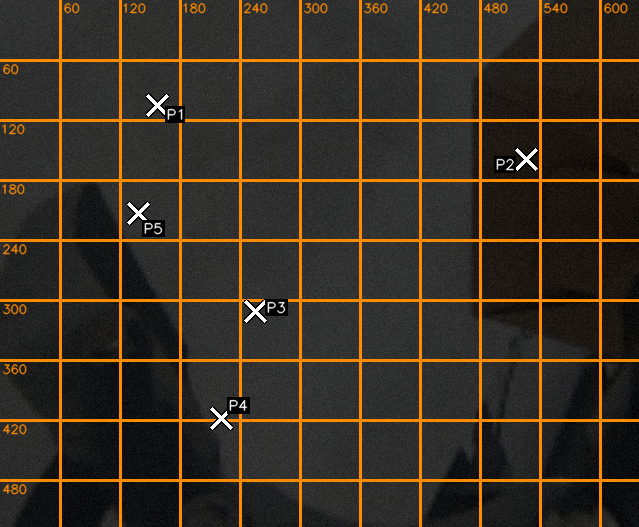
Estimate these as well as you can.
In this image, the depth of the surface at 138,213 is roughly 260 mm.
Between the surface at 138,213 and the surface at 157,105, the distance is 55 mm.
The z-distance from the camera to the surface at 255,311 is 312 mm.
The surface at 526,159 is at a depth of 120 mm.
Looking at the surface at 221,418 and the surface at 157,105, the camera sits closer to the surface at 157,105.
